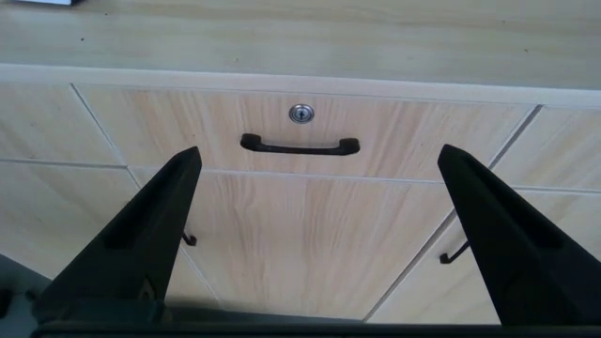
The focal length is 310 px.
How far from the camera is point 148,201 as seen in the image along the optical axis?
0.091m

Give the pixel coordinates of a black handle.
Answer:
[300, 150]

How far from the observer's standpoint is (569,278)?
6.8 centimetres

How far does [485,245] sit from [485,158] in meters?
0.256

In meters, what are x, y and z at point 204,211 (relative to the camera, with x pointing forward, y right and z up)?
(0.397, -0.123, -0.057)

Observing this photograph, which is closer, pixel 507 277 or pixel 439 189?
pixel 507 277

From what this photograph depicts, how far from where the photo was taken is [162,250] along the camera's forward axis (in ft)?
0.285

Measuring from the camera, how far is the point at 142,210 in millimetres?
88

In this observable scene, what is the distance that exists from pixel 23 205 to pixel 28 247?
190 millimetres

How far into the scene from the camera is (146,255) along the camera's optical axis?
0.077 m

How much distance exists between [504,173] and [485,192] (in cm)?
28.1

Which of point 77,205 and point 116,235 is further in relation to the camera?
point 77,205

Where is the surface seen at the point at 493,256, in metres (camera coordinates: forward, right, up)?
(0.089, 0.057, -0.026)

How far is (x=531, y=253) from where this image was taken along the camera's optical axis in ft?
0.242

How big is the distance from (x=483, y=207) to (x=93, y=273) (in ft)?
0.347

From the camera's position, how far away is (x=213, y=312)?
32.16 inches

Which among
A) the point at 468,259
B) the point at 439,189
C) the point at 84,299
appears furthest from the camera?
the point at 468,259

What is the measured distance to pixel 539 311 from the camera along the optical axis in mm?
72
